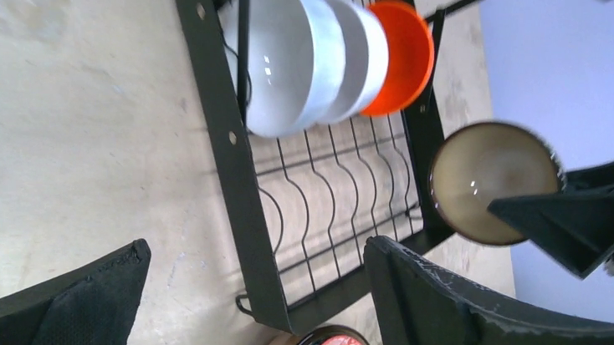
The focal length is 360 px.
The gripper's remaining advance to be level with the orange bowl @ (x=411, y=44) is 260 mm.
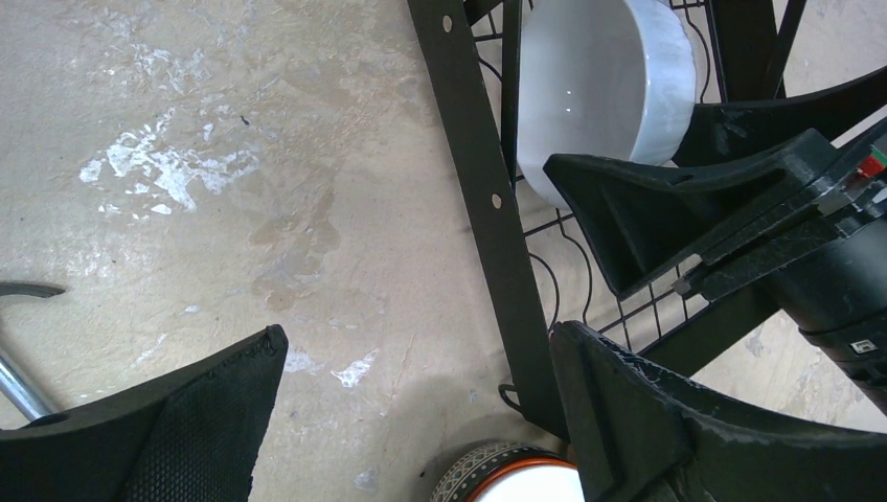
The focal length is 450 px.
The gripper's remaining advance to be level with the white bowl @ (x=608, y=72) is 123 mm.
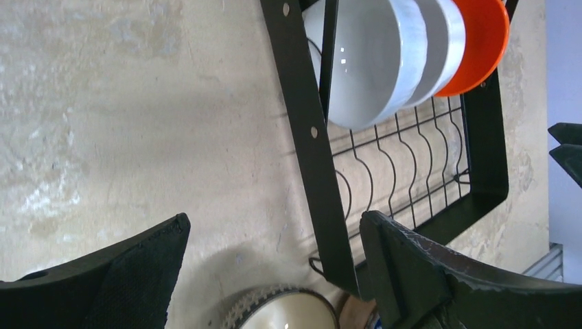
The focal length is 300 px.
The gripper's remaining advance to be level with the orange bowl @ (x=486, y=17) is 220 mm.
